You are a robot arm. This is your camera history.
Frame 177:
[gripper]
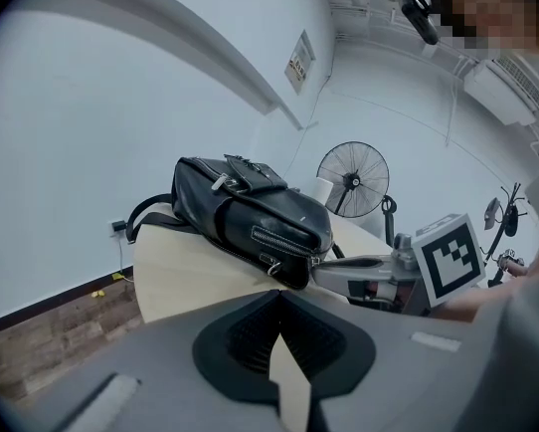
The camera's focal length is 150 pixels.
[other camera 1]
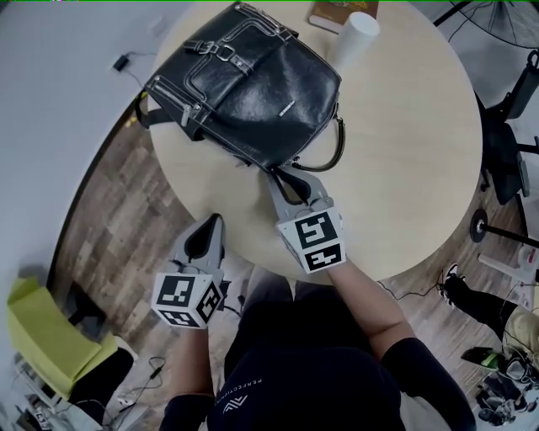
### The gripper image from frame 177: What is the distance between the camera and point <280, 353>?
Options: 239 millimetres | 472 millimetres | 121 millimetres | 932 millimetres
121 millimetres

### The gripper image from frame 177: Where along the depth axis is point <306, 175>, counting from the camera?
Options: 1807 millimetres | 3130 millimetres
1807 millimetres

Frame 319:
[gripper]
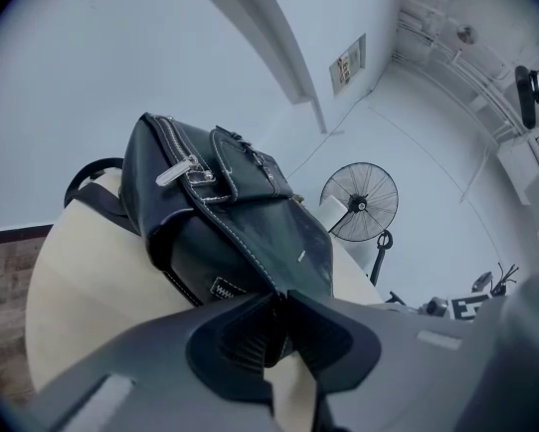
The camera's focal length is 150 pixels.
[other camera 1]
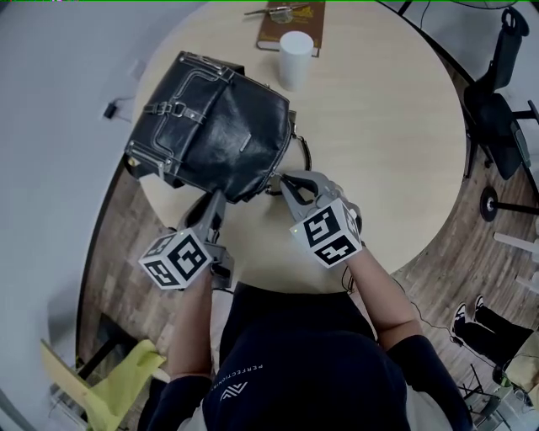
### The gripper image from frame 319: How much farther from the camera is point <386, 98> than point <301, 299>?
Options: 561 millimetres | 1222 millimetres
1222 millimetres

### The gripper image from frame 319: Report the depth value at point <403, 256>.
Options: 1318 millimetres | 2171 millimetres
1318 millimetres

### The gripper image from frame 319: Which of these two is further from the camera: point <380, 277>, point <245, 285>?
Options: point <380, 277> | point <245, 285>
point <380, 277>

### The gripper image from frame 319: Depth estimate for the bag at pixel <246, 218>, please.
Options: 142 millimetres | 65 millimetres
142 millimetres

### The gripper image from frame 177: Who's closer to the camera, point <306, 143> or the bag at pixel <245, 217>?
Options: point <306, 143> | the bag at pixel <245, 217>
the bag at pixel <245, 217>

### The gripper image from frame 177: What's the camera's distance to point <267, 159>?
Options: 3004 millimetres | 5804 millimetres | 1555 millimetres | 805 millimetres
1555 millimetres

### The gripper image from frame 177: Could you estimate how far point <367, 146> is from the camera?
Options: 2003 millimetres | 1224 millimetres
1224 millimetres

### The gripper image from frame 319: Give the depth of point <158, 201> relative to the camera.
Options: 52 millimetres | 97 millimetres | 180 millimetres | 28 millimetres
97 millimetres

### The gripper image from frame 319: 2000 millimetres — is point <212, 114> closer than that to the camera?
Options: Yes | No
Yes

